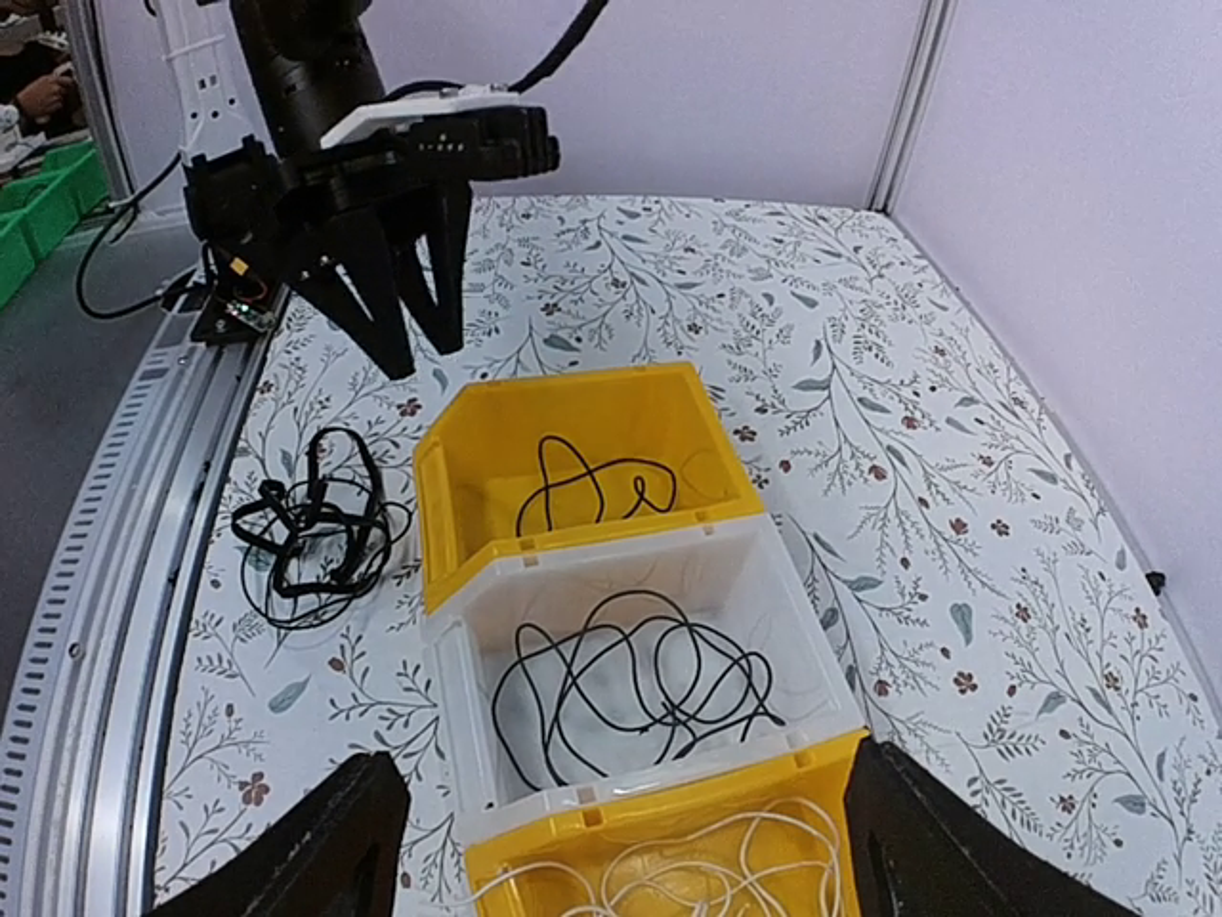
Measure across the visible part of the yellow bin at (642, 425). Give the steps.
Actual size ≈ 17.8 cm
Edges: (420, 507), (716, 418)
Size in pixels = √((716 − 420)² + (507 − 418)²) = 309 px
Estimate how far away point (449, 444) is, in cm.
39.1
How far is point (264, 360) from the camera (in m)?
0.497
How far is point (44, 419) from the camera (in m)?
0.425
